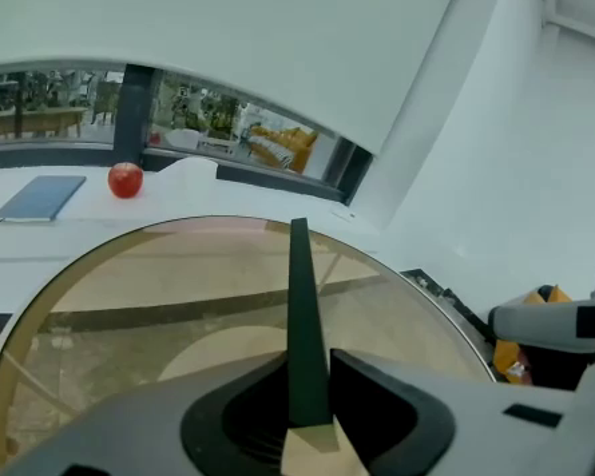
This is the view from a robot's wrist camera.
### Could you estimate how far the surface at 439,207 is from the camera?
39.1 in

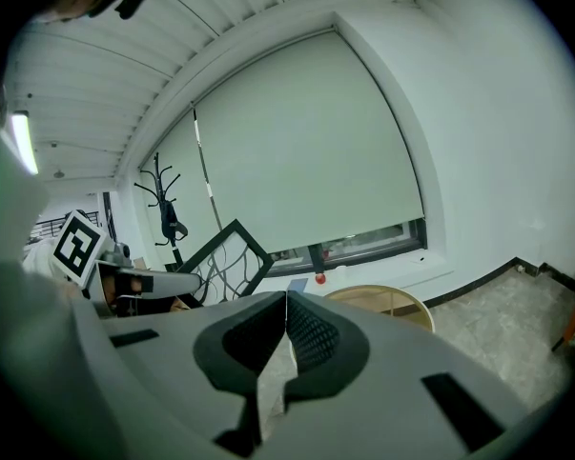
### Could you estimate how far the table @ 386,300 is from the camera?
25.9 in

